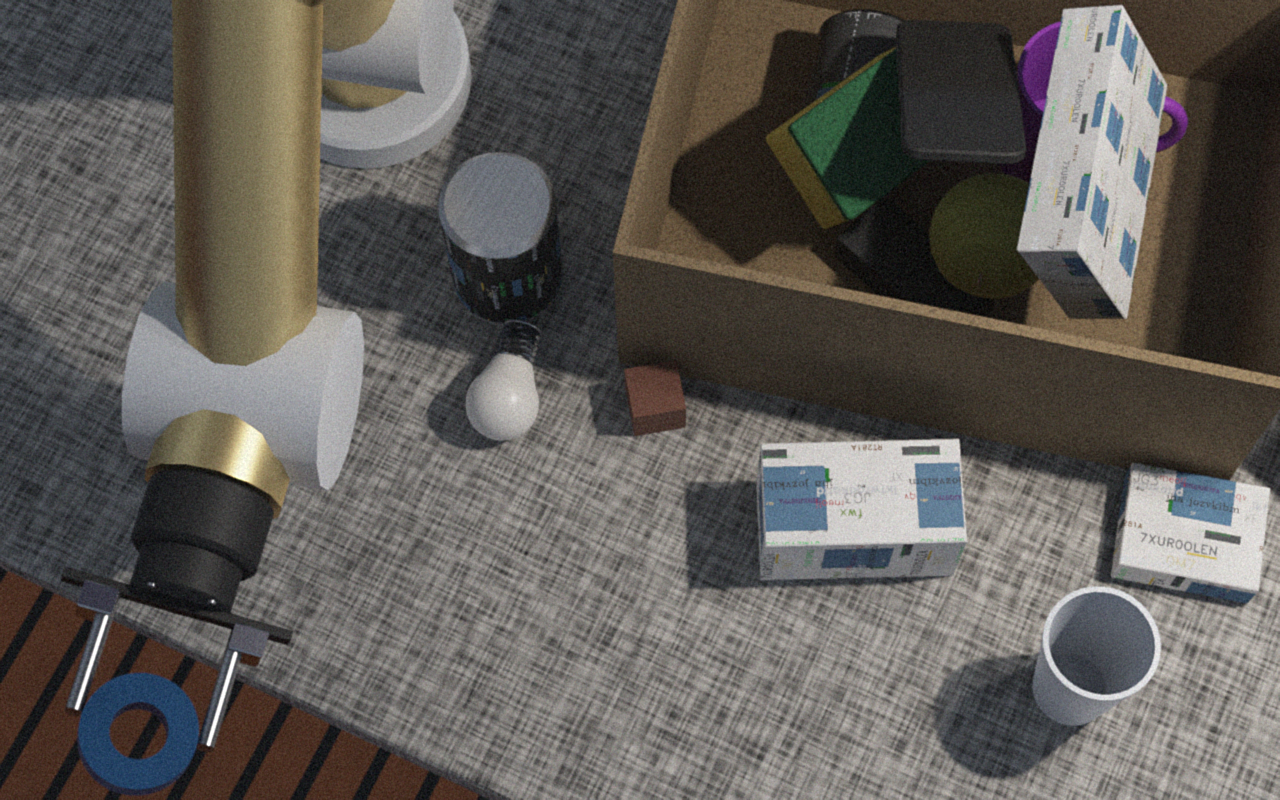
Seen from the camera, the phone at pixel <959, 92> lies at a depth of 1.4 meters.
Looking through the camera, the block at pixel <655, 398> is about 1.4 meters away.
The distance from the camera to the box at pixel <901, 261> is 1.5 meters.
Looking through the camera, point <260, 169> is about 1.2 meters away.
